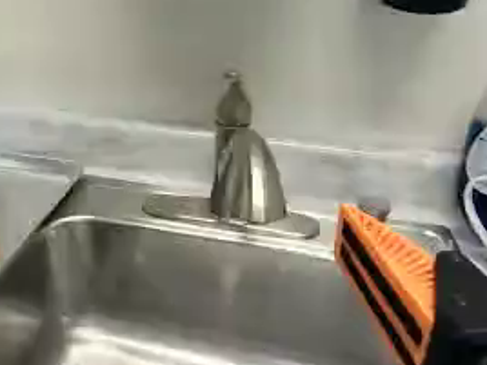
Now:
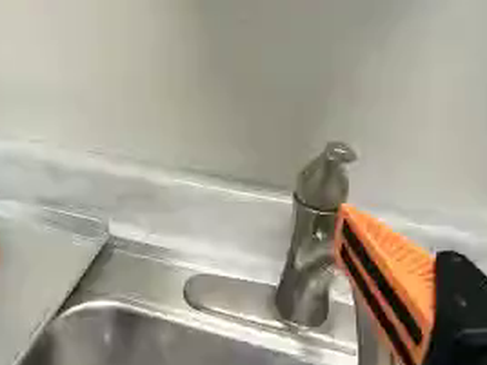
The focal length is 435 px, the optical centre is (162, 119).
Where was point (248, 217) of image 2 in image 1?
[189, 150]
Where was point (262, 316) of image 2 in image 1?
[201, 216]
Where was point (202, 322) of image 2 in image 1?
[156, 224]
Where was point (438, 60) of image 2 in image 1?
[312, 22]
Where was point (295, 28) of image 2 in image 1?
[214, 2]
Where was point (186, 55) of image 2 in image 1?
[137, 26]
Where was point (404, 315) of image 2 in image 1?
on the gripper
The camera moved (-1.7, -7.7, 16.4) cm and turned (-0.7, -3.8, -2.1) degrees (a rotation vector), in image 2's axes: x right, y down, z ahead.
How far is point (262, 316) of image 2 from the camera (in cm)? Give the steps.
In image 1: (201, 216)
Lens distortion: small
With the camera's turn undone = (201, 216) rotated by (0.7, 3.8, 2.1) degrees = (227, 213)
Disparity in y = 213 - 316 = -103 px
Pixels from centre = 213 - 119 = 94 px
Depth = (focal length * move down - pixels from centre * move ahead) / disparity = (435 * (-7.7) - 94 * 16.4) / (-103) = (-3349.5 - 1541.6) / (-103) = -4891.1 / (-103) = 47.5 cm
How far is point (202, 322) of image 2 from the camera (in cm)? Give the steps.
In image 1: (156, 224)
Lens distortion: small
With the camera's turn undone = (156, 224) rotated by (0.7, 3.8, 2.1) degrees = (181, 219)
Disparity in y = 219 - 322 = -103 px
Pixels from centre = 219 - 119 = 100 px
Depth = (focal length * move down - pixels from centre * move ahead) / disparity = (435 * (-7.7) - 100 * 16.4) / (-103) = (-3349.5 - 1640) / (-103) = -4989.5 / (-103) = 48.4 cm
